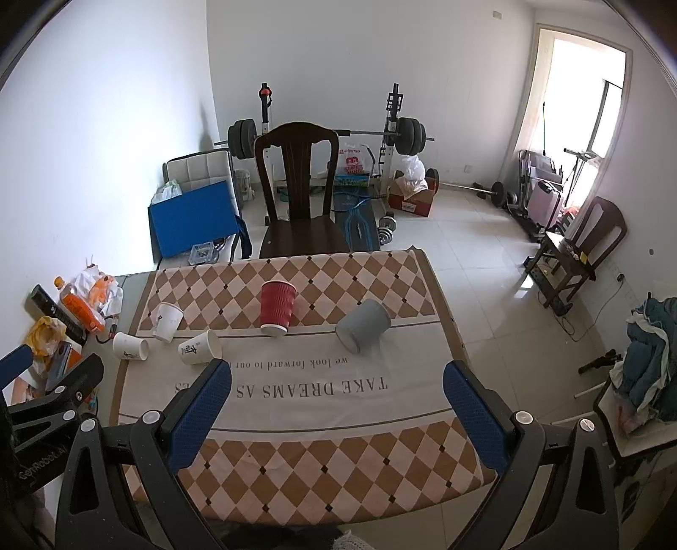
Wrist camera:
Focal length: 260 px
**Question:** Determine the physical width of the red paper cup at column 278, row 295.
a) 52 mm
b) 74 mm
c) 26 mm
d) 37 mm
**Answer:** b

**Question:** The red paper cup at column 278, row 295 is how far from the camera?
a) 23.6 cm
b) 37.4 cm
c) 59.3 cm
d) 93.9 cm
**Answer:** c

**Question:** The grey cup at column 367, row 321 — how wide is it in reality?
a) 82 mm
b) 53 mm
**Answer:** a

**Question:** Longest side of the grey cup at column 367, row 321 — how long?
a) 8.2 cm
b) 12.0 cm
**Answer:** b

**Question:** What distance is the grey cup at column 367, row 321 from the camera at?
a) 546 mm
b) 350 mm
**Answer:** a

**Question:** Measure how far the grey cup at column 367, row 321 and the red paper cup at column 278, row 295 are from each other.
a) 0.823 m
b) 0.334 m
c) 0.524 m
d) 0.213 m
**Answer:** d

